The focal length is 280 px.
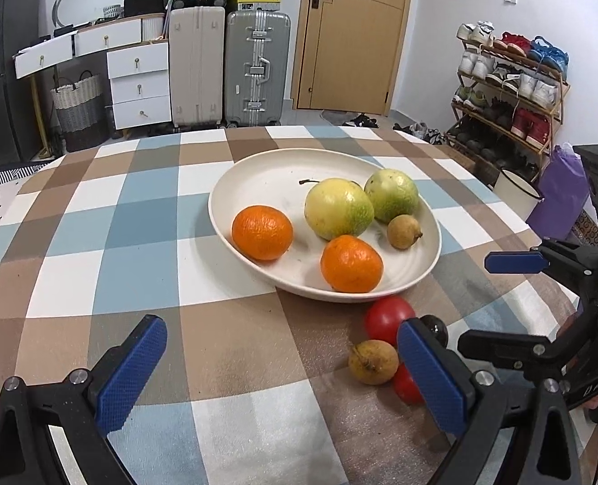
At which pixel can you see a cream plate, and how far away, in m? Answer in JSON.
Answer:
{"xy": [244, 180], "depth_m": 0.257}

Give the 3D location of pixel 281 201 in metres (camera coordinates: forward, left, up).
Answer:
(0.258, 0.017, 0.039)

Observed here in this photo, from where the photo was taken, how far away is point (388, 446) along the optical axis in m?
0.115

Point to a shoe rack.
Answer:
(509, 95)

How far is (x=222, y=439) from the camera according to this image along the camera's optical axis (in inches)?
4.34

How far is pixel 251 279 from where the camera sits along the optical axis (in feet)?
0.630

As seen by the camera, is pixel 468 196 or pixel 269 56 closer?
pixel 468 196

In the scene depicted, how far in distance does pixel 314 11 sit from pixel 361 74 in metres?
0.665

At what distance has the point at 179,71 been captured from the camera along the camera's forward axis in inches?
45.99

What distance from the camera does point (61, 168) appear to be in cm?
27.3

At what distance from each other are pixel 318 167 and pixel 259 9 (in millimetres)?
1496

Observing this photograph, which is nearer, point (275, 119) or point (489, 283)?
point (489, 283)

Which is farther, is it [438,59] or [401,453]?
[438,59]

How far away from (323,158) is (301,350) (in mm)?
215

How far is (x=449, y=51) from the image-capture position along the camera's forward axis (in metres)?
1.444

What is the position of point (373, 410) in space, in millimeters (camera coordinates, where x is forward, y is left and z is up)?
(132, -43, -95)

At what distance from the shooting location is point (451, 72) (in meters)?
1.507

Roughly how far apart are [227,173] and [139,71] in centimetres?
140.4

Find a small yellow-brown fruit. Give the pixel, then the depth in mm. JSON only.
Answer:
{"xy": [372, 362], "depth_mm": 132}

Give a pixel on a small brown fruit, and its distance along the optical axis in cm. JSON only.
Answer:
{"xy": [403, 232], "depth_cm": 21.5}

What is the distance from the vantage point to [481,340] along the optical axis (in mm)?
121
